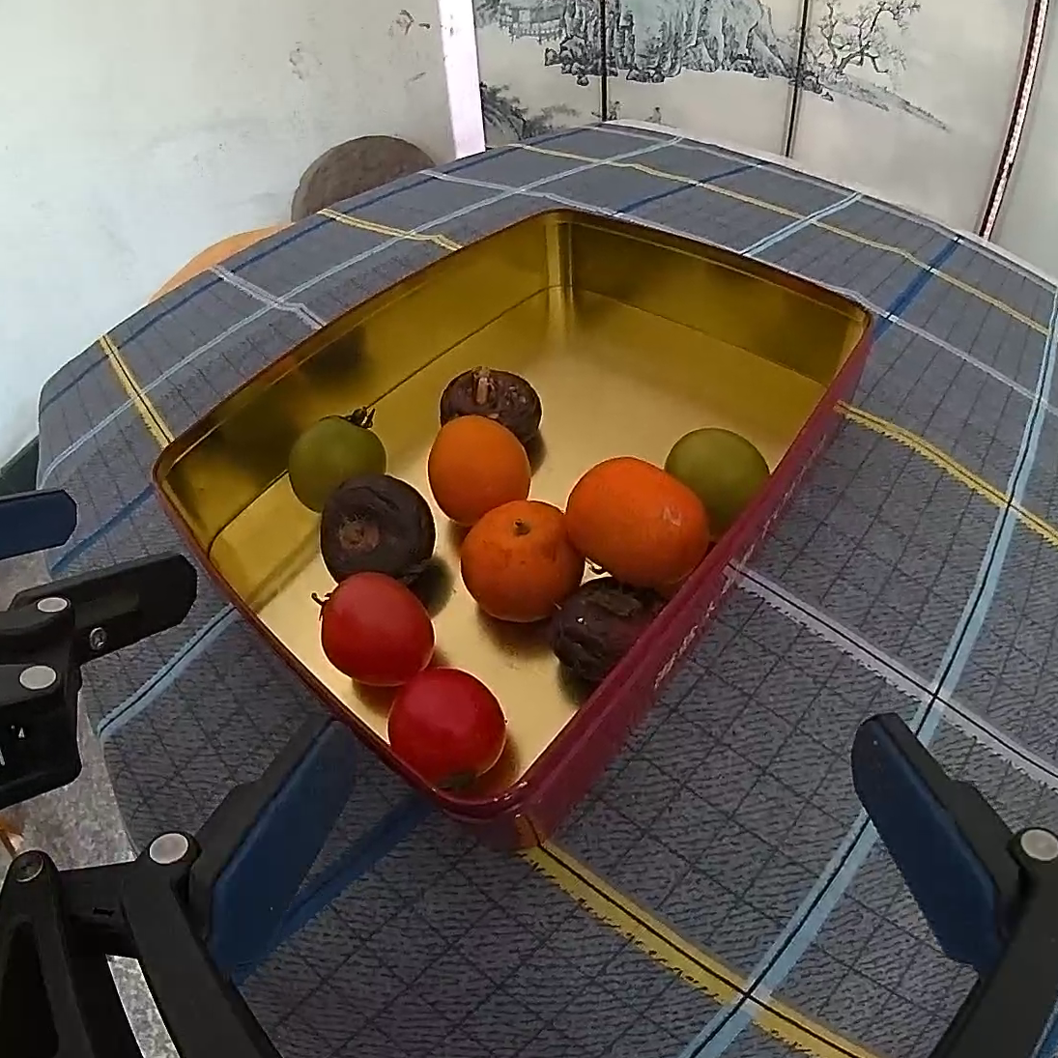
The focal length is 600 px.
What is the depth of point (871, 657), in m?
0.18
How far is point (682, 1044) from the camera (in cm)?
11.1
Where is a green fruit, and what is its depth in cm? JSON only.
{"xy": [343, 446], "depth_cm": 19.2}
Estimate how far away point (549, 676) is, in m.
0.18
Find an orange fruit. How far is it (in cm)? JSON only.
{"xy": [520, 564], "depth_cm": 16.8}
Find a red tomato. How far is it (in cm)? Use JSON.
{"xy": [375, 625], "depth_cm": 15.6}
